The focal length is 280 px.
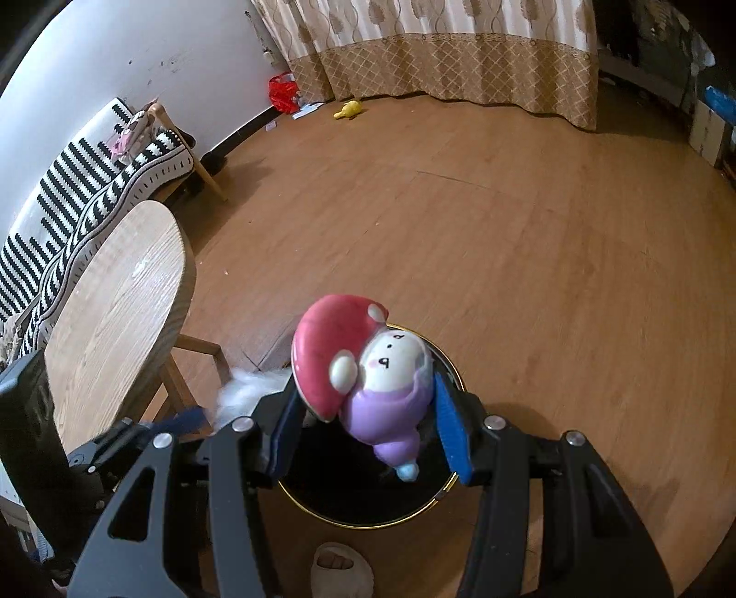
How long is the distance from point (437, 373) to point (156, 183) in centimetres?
126.9

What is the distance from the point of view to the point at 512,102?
40.01 inches

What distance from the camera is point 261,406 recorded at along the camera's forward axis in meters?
0.08

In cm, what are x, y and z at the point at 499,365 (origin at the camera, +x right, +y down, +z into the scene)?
(25.9, 12.7, 50.8)

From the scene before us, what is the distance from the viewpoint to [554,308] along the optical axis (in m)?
0.53

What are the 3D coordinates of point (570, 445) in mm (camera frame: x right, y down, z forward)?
(58, 42, 58)

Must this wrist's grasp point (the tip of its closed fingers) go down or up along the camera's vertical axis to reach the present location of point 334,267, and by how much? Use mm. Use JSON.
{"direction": "up", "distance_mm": 128}

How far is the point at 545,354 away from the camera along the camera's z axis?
1.592 ft

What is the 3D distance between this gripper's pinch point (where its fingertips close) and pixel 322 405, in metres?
0.04

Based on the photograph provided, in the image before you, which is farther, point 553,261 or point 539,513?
point 553,261

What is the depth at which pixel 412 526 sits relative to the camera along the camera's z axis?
1.265 ft

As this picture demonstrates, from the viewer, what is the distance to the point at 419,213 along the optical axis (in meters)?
0.79

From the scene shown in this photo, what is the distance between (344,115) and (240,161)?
0.71m

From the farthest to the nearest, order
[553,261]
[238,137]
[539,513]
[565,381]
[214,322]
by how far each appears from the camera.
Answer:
[238,137] > [214,322] > [553,261] > [565,381] > [539,513]

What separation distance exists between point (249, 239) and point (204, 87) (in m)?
1.44

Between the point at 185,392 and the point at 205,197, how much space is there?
4.578 ft

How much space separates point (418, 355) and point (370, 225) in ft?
2.48

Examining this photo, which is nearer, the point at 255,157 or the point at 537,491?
the point at 537,491

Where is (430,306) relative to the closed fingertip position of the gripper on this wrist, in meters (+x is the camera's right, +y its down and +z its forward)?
(0.137, -0.024, 0.493)

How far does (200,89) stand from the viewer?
4.105 ft

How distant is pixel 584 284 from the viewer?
52.6 cm

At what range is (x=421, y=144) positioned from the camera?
39.37 inches

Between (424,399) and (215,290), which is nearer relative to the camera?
(424,399)

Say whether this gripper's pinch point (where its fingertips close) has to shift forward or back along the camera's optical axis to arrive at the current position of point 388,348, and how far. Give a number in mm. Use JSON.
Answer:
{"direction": "back", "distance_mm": 31}

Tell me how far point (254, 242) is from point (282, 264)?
0.700 feet

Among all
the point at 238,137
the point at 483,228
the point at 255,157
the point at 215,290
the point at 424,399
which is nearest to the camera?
the point at 424,399

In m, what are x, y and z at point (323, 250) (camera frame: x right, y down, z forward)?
(-0.135, -0.149, 0.816)
